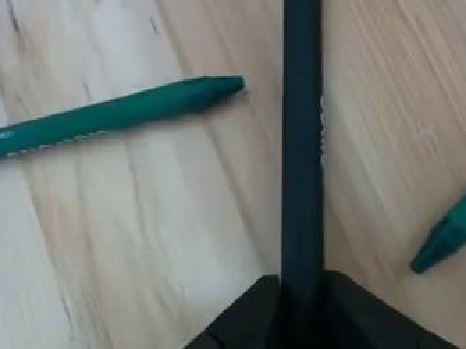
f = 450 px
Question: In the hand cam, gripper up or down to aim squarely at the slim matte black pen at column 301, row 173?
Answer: up

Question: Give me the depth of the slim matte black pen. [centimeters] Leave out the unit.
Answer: 8.9

